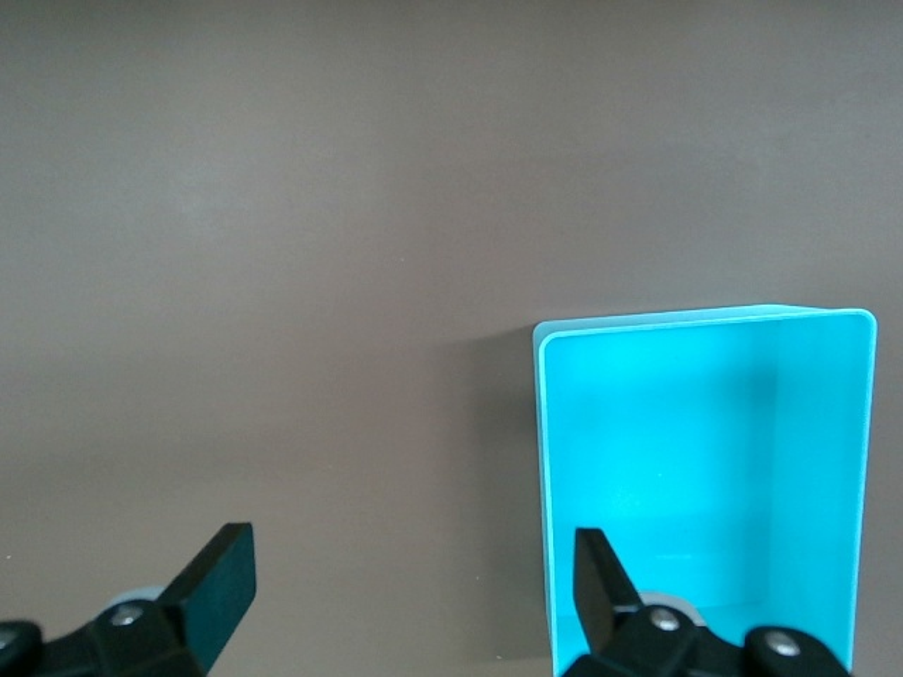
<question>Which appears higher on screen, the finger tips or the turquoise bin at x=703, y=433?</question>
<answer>The turquoise bin at x=703, y=433.</answer>
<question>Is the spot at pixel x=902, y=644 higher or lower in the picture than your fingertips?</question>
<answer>Lower.</answer>
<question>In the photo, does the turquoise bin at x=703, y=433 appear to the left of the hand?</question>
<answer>No.</answer>
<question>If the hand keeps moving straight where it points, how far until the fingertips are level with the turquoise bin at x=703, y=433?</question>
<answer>Approximately 33.7 cm.</answer>
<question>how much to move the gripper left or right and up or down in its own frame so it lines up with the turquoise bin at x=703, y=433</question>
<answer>Right by 24.6 cm, down by 6.7 cm.</answer>
